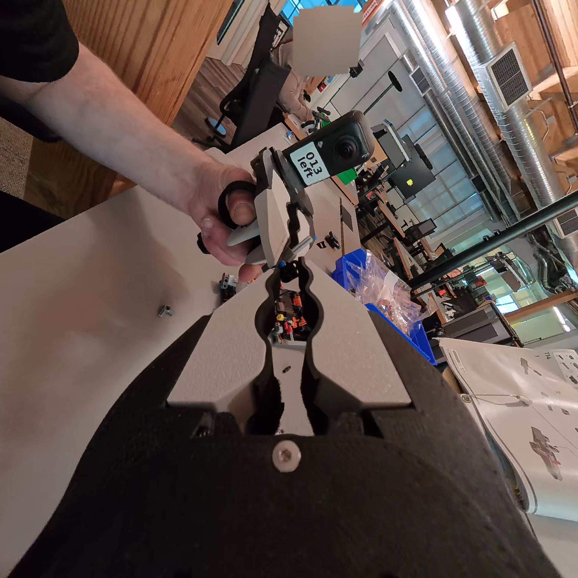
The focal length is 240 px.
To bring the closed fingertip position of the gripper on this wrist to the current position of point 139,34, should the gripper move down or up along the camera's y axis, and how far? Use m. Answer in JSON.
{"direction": "up", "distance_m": 0.412}

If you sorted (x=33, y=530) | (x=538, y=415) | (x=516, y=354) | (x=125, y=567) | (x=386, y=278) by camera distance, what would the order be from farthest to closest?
(x=386, y=278)
(x=516, y=354)
(x=538, y=415)
(x=33, y=530)
(x=125, y=567)

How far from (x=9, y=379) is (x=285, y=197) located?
0.815 feet

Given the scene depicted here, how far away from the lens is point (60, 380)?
0.20 m

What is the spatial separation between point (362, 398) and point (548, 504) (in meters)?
0.36

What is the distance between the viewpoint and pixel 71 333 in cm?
21.6

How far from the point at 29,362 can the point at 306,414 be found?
315mm

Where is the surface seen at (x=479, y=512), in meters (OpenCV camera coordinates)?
(0.033, 0.039, 0.043)

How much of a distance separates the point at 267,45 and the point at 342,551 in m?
2.30

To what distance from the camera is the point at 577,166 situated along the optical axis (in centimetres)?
381.5

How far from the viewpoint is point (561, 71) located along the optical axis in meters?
2.83

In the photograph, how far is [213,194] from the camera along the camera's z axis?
246 millimetres

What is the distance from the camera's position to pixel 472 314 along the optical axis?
807 millimetres

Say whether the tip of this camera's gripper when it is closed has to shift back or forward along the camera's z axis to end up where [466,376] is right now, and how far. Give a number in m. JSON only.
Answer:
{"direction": "forward", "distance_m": 0.224}

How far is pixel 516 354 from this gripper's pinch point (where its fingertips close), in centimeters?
47.3

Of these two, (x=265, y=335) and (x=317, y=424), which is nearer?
(x=265, y=335)

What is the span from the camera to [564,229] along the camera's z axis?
431.1 cm

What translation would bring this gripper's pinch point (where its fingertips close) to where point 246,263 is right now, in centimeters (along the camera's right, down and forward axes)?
(-3.9, -0.8, 6.6)

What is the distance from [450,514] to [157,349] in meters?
0.28

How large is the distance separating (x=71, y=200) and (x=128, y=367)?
646 mm

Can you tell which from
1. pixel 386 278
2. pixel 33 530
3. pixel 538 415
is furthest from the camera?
pixel 386 278

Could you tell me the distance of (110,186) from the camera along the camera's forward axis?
0.60 meters

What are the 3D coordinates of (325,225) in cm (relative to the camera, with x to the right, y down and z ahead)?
(16.5, -29.0, 110.4)

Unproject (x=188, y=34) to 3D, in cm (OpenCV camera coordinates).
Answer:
(-18.3, -46.5, 44.3)

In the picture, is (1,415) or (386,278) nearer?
(1,415)

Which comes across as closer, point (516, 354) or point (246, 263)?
point (246, 263)

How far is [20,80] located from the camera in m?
0.24
